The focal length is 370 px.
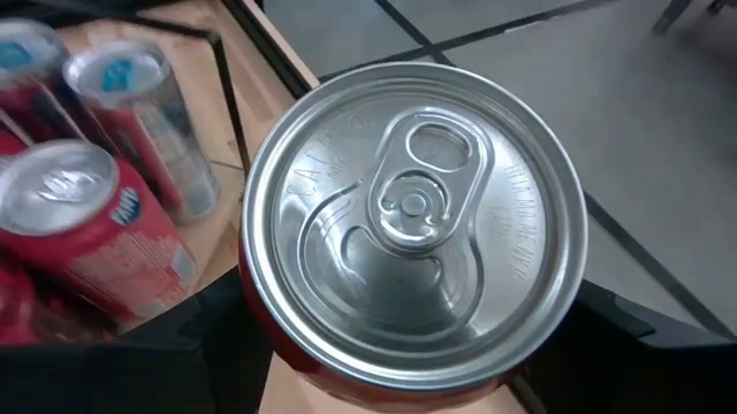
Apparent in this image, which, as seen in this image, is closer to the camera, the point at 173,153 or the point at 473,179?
the point at 473,179

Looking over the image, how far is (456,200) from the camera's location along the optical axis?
65mm

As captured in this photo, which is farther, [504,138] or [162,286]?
[162,286]

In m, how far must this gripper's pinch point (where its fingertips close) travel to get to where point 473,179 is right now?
0.049

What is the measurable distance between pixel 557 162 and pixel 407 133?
0.092ft

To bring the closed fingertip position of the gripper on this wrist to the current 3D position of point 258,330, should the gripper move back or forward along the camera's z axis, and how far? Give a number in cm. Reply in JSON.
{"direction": "back", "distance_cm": 3.1}

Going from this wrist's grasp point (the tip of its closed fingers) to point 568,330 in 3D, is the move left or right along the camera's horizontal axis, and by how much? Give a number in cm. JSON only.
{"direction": "right", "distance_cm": 2.9}

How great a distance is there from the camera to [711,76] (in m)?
2.037

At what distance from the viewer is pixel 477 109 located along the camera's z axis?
71 millimetres

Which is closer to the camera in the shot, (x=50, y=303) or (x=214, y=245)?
(x=50, y=303)

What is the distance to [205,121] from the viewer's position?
0.432 metres

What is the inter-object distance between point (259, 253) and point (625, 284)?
1560 mm

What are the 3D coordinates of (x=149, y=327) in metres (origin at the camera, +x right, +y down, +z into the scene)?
(-0.037, 0.021, 0.063)

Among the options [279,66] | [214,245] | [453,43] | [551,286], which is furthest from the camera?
[453,43]

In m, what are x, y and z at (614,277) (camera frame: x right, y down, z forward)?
(0.873, 0.259, 1.299)

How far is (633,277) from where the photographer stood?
1.307m

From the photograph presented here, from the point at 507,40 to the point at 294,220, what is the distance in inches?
94.19

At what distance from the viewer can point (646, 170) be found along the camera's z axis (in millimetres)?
1617

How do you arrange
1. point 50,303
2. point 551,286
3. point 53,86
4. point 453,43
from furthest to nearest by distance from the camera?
point 453,43 → point 53,86 → point 50,303 → point 551,286

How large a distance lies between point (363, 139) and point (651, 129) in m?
2.209

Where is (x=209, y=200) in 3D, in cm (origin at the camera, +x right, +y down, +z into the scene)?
(-12.5, -0.3, 29.9)

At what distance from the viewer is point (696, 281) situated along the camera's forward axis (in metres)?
1.324

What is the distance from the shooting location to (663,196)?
60.59 inches

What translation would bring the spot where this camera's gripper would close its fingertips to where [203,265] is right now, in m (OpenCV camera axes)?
(-0.140, 0.030, 0.188)

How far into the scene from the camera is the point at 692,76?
6.649 ft

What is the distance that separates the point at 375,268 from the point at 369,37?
2.177 m
